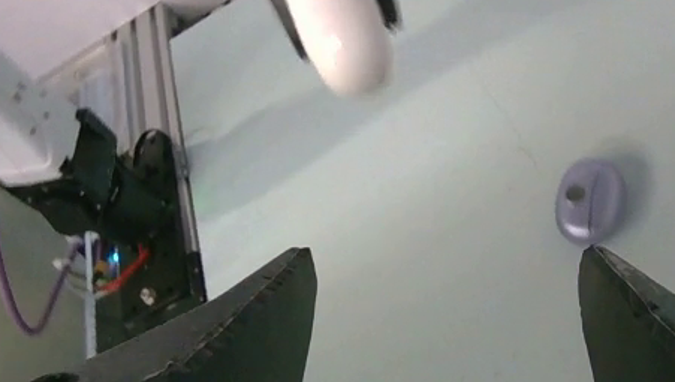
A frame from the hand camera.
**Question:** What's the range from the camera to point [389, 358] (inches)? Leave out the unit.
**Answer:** 19.1

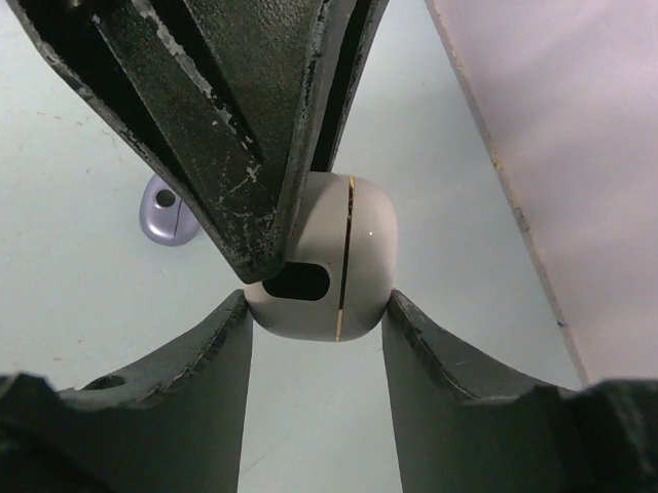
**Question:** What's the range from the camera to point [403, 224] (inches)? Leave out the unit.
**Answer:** 18.1

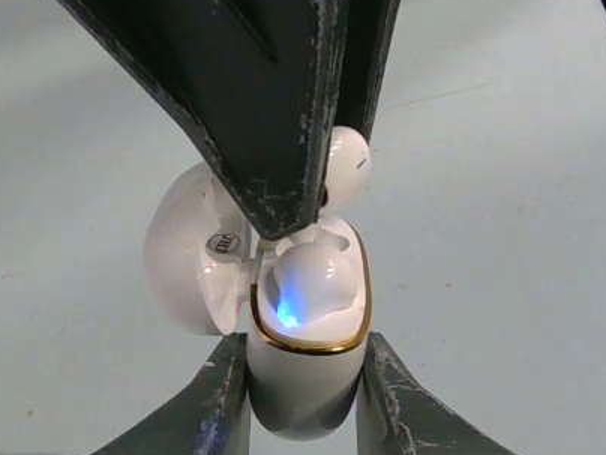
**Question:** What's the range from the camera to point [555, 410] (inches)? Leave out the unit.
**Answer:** 14.6

